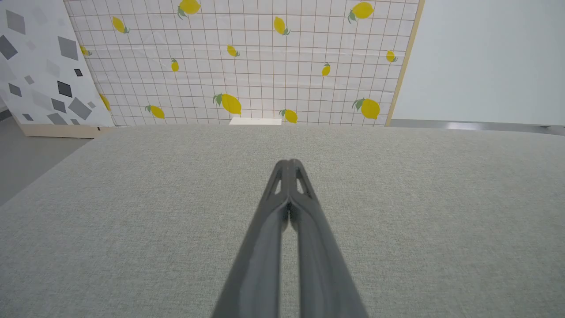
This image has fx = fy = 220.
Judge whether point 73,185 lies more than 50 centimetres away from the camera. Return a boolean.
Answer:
False
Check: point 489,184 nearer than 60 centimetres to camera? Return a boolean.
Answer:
True
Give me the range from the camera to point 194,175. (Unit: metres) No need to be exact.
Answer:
0.28 metres.
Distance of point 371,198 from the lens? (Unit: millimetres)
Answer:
246 millimetres.
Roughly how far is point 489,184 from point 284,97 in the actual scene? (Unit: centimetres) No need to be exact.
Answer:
72 centimetres.
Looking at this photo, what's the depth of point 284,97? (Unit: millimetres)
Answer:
887 millimetres.
